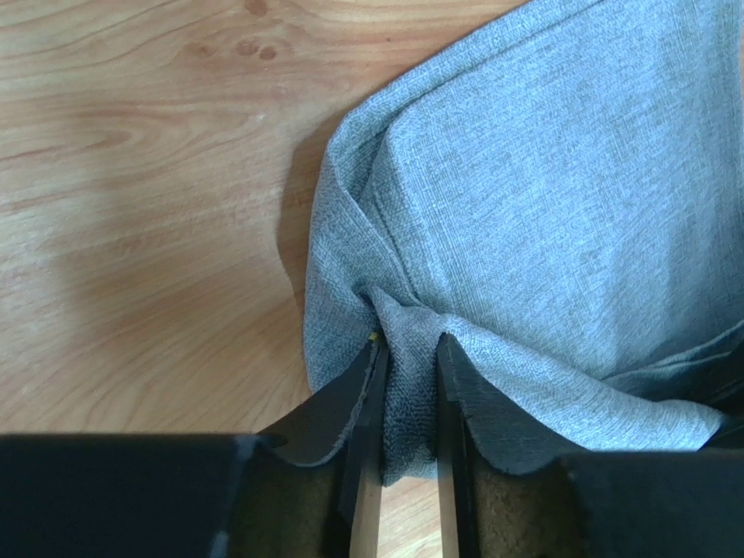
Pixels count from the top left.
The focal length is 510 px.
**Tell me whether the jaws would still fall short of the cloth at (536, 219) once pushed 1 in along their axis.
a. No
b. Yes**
b. Yes

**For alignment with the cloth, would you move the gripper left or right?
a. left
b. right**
b. right

